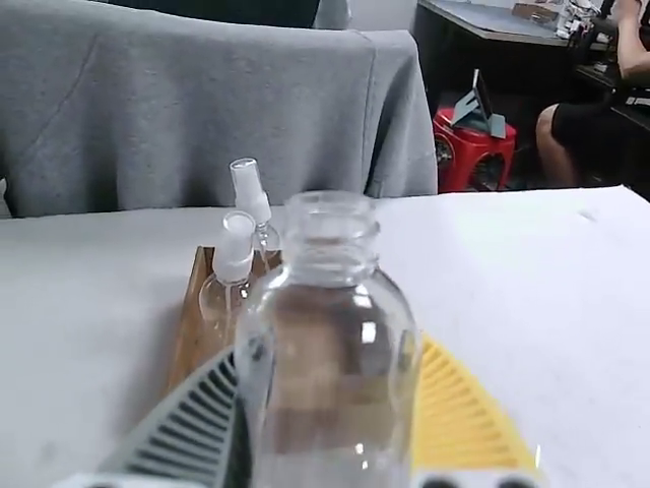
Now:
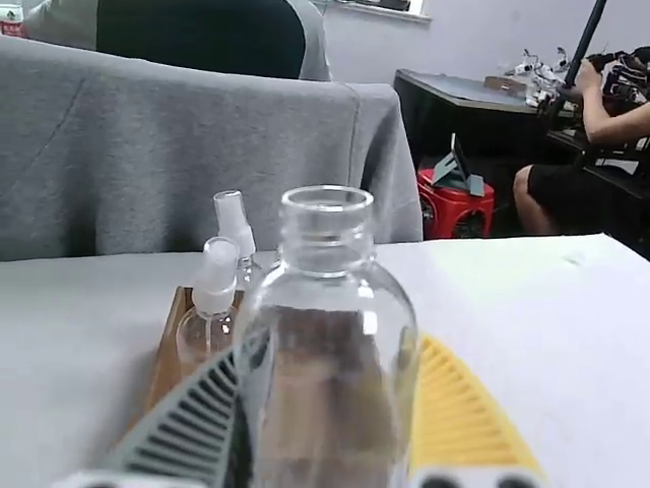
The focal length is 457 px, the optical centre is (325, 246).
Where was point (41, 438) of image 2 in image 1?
[78, 386]
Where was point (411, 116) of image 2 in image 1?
[433, 47]
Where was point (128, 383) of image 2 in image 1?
[155, 335]
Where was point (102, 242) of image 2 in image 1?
[123, 197]
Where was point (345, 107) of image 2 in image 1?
[361, 58]
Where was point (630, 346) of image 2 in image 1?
[636, 303]
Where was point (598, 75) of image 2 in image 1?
[637, 4]
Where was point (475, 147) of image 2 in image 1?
[500, 84]
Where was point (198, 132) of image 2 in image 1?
[212, 88]
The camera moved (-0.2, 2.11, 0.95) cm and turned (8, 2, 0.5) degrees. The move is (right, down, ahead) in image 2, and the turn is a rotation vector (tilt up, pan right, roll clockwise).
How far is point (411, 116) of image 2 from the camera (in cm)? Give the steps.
Match in image 1: (433, 47)
Lens distortion: small
Corrected for the turn = (433, 47) rotated by (-8, -2, -0.5) degrees = (410, 119)
Parallax in y = 119 - 116 = 3 px, too small to triangulate
Depth by eye ≈ 219.3 cm
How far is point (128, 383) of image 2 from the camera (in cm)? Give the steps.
Match in image 1: (155, 335)
Lens distortion: small
Corrected for the turn = (155, 335) rotated by (-8, -2, -0.5) degrees = (131, 407)
Parallax in y = 407 - 383 = 24 px
Pixels from centre = 407 - 246 = 161 px
Depth = (focal length * move down - pixels from centre * move ahead) / parallax = (457 * 2.11 - 161 * 0.95) / 24 = (964.27 - 152.95) / 24 = 811.32 / 24 = 33.8 cm
